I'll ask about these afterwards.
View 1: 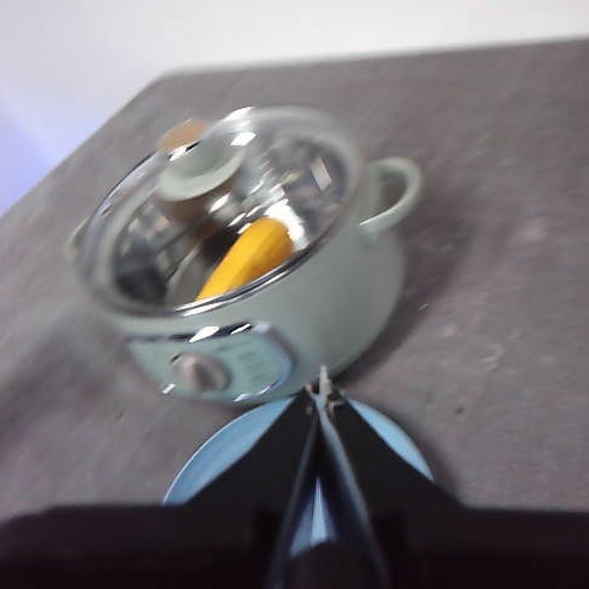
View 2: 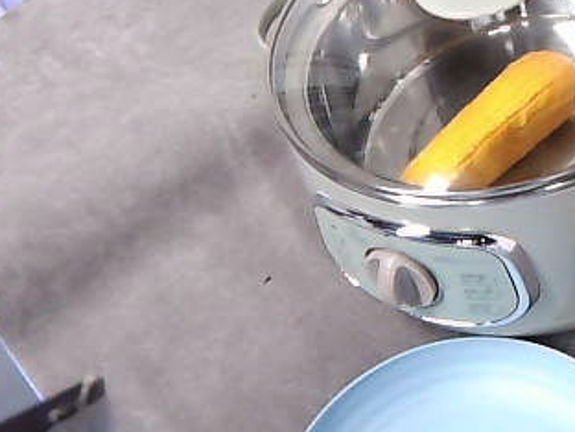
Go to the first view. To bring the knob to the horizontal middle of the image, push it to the right.
